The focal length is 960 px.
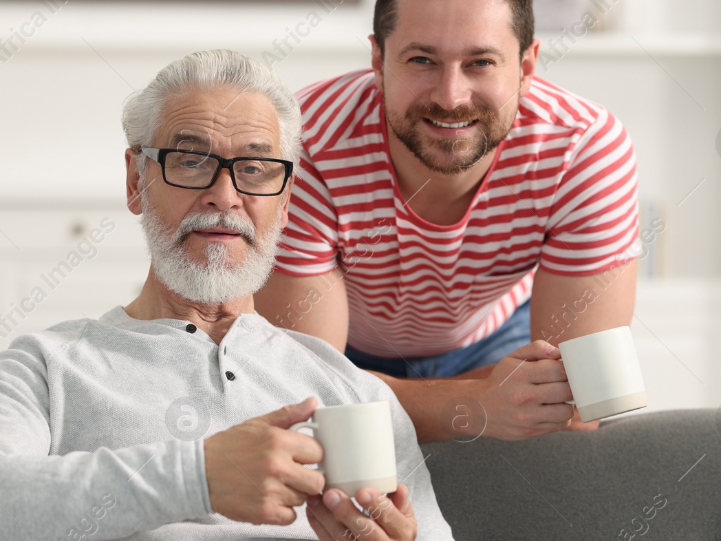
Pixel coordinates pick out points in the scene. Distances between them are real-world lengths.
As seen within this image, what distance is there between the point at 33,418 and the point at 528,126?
3.17ft

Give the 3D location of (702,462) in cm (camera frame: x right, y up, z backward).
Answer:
(52, -29, -148)

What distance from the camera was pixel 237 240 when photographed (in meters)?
1.40

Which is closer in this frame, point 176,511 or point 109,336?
point 176,511

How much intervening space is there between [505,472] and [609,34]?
2.77 metres

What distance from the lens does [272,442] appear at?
1.00 metres

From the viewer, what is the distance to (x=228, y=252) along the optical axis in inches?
54.9

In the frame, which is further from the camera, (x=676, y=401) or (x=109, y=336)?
(x=676, y=401)

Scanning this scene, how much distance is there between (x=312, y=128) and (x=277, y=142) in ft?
1.01

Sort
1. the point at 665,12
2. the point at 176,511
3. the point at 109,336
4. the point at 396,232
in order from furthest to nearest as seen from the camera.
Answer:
1. the point at 665,12
2. the point at 396,232
3. the point at 109,336
4. the point at 176,511

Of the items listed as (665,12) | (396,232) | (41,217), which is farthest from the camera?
(665,12)

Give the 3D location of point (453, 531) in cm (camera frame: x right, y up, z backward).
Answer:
(14, -39, -144)

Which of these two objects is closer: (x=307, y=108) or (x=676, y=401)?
(x=307, y=108)

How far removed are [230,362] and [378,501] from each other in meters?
0.39

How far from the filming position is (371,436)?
102cm

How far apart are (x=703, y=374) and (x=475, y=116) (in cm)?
248

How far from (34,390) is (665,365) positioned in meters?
2.84

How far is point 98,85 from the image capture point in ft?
11.8

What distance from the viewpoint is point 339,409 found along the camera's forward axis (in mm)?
1012

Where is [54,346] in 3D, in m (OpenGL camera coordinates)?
(-0.43, -0.11, -1.31)

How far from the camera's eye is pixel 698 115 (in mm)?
3982

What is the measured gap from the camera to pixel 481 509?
4.76ft

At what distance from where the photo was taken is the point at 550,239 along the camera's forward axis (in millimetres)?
1724
